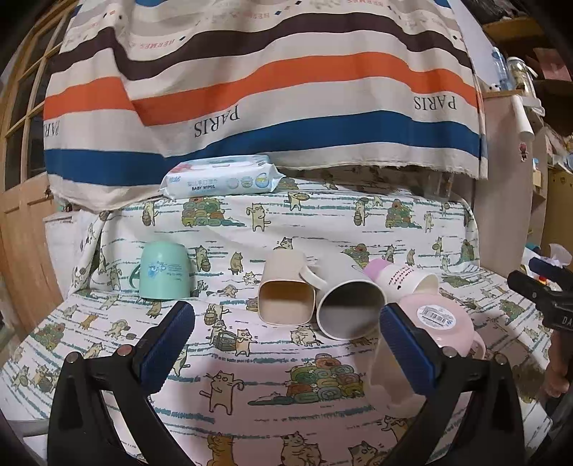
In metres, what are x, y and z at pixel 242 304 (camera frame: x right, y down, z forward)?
(-0.062, 0.093, 0.305)

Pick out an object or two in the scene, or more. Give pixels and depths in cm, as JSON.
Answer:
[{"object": "mint green cup", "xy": [164, 270], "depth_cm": 29.7}, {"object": "striped cloth", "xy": [269, 89], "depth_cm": 36.8}, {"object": "beige square mug", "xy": [286, 291], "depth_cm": 32.1}, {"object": "pink cup", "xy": [440, 322], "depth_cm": 12.6}, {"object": "grey-white cup", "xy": [349, 305], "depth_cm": 29.6}]

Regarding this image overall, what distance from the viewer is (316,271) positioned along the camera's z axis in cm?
28.0

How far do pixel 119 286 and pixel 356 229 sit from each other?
50.0cm

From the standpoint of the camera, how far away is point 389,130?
0.35 m

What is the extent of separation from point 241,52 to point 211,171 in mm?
292

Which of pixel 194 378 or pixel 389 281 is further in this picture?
pixel 389 281

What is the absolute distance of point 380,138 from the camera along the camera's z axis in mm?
359

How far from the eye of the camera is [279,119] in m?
0.40

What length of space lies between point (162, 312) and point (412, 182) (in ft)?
2.31

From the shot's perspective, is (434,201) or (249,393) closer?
(249,393)

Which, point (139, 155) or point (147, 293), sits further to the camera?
point (139, 155)

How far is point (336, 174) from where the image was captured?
1.790ft

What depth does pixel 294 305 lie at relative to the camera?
0.998 feet

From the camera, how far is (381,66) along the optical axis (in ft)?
1.02

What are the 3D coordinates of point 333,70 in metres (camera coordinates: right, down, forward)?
(0.097, -0.343, 0.341)

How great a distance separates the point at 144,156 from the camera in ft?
1.11

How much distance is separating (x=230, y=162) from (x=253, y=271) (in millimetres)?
206
